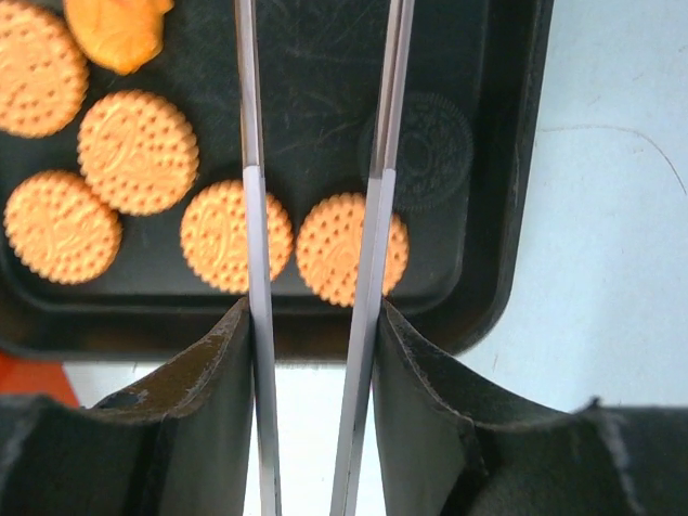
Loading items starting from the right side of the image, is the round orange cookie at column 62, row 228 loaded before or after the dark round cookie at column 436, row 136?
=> after
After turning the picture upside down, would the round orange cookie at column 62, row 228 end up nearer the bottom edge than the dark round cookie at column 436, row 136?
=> no
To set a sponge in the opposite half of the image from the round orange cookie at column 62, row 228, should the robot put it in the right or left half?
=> right
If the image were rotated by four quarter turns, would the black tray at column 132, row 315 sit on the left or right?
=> left
